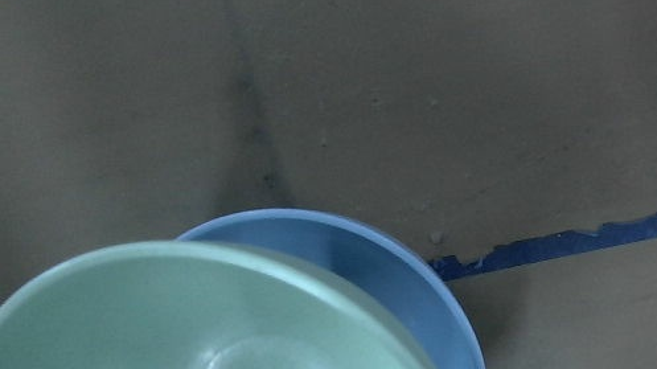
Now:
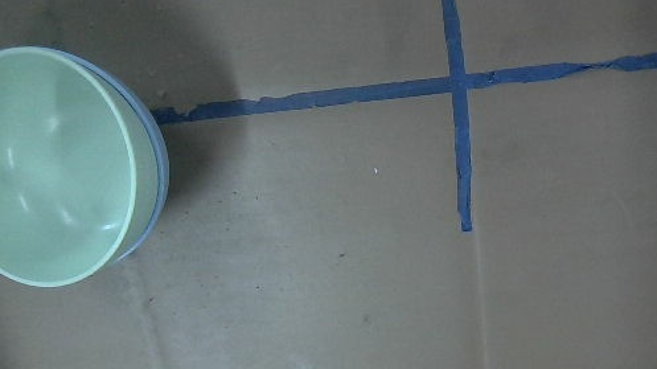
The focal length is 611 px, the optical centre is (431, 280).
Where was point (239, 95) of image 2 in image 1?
[565, 225]
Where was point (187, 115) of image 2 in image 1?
[478, 265]
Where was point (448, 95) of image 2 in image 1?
out of view
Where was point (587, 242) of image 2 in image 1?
out of view
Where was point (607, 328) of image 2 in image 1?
out of view
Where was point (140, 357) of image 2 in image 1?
out of view
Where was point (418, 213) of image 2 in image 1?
out of view
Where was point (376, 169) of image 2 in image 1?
out of view
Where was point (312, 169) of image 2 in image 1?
out of view
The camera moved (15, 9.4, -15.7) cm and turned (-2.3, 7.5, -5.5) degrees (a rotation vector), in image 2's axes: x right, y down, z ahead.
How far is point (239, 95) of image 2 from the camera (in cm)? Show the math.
Match in image 1: (565, 225)
Lens distortion: small
Corrected for the turn = (565, 225) rotated by (2.3, -7.5, 5.5) degrees = (489, 211)
Disparity in x = 489 - 239 = 250 px
Pixels from centre = 489 - 431 = 58 px
Depth = (focal length × move right - pixels from centre × move ahead) / disparity = (611 × 15 - 58 × (-15.7)) / 250 = (9165 - (-910.6)) / 250 = 10075.6 / 250 = 40.3 cm
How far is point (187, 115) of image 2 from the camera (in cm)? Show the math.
Match in image 1: (478, 265)
Lens distortion: small
Corrected for the turn = (478, 265) rotated by (2.3, -7.5, 5.5) degrees = (400, 241)
Disparity in x = 400 - 187 = 213 px
Pixels from centre = 400 - 431 = -31 px
Depth = (focal length × move right - pixels from centre × move ahead) / disparity = (611 × 15 - (-31) × (-15.7)) / 213 = (9165 - 486.7) / 213 = 8678.3 / 213 = 40.7 cm
